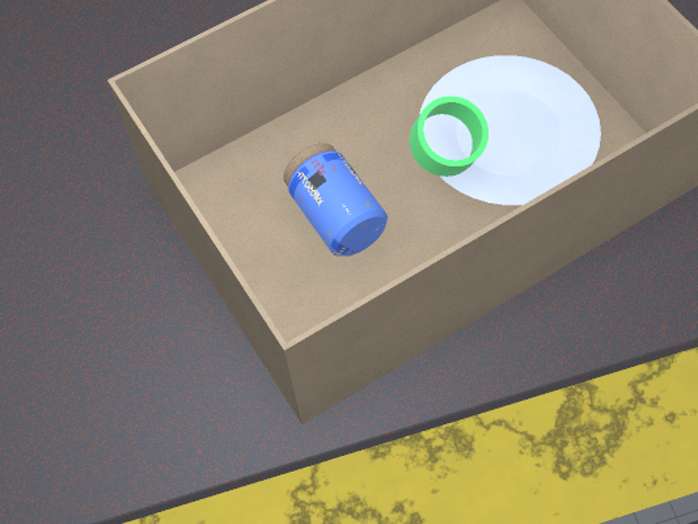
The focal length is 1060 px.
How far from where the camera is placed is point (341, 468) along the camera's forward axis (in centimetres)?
184.9

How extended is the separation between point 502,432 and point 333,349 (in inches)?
32.55

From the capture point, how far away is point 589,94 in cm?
144.7

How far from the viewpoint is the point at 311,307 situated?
51.75 inches

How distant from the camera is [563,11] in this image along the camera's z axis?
4.741 feet

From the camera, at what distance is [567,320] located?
50.97 inches

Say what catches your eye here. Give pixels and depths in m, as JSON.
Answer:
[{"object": "jar", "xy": [334, 199], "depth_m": 1.290}, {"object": "plate", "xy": [523, 127], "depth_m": 1.422}]

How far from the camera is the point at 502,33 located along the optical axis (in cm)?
150.3

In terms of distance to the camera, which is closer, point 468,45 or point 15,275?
point 15,275

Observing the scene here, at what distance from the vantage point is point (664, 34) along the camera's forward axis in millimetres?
1268

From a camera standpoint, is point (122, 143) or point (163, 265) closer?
point (163, 265)

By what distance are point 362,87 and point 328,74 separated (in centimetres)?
5.7

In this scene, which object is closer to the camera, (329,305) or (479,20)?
(329,305)

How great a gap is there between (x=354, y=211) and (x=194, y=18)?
454 mm

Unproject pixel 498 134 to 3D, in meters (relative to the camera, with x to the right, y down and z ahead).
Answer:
(0.199, -0.170, 1.419)

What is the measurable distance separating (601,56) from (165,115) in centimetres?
58.0

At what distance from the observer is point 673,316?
4.236ft

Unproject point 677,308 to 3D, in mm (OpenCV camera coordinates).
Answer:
(402, 57, 1296)
